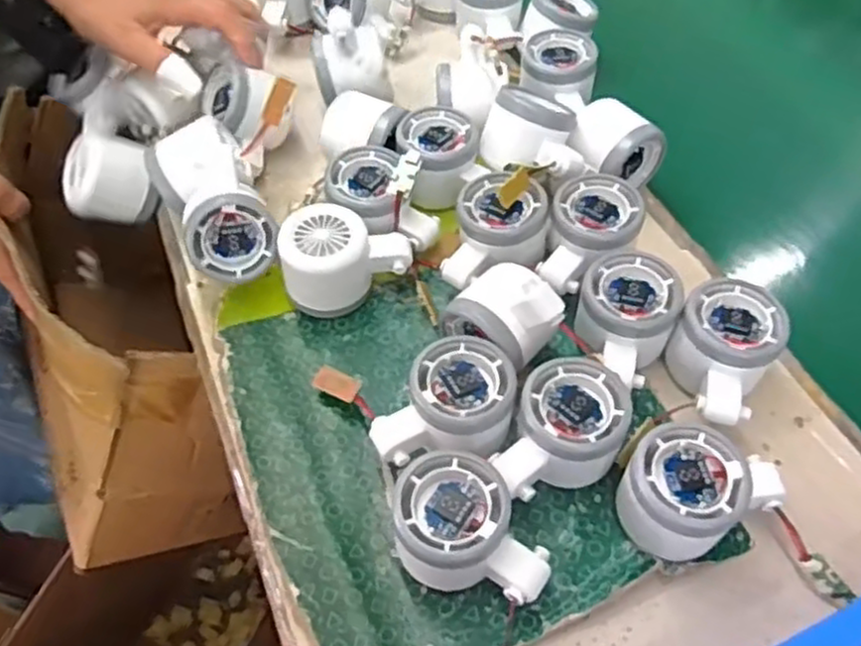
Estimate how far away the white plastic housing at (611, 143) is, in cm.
55.4
